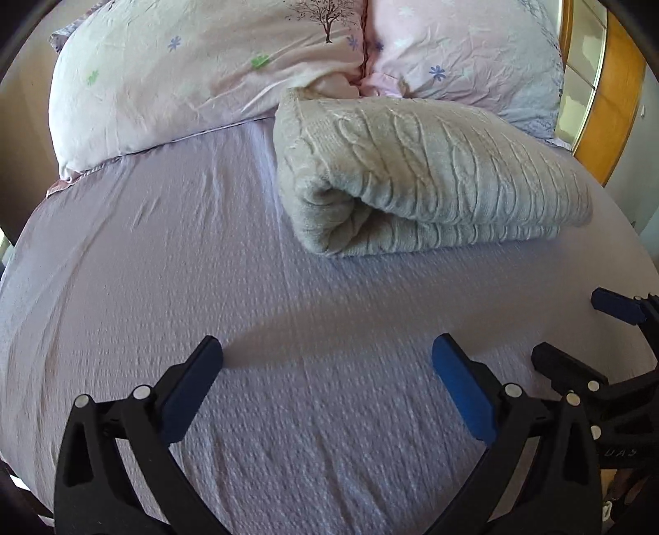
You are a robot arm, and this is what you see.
How long would a straight line from point <196, 298> to point <504, 271> be in cm?
The straight-line distance between point <196, 298> and point <504, 271> is 16.4 centimeters.
Depth check: is point <208, 436> in front of point <196, 298> from the camera's point of view? Answer yes or no.
yes
For this image, determine the depth of point <405, 293>. Answer in cm.
Seen from the camera, point <405, 293> lies at a depth of 11.3 centimeters.
Please tell me the depth of point <281, 348> as seen from the camera. Answer in cm.
The depth of point <281, 348> is 9.6 centimeters.
Compute the norm of the vector from point <234, 229> to point <321, 249>. Answer in cm.
In the real scene, point <234, 229> and point <321, 249> are separated by 5.2 centimeters, point to point.
Camera distance of point <504, 271> in cm?
The range from the camera to point <504, 271> is 12.4 centimeters.
depth of point <321, 249>
Answer in cm.
The camera is separated from point <321, 249> by 11.1 centimeters.
Find the distance between point <234, 229> and the camera. Answer in cm.
From the viewpoint of this photo, point <234, 229> is 12.8 centimeters away.
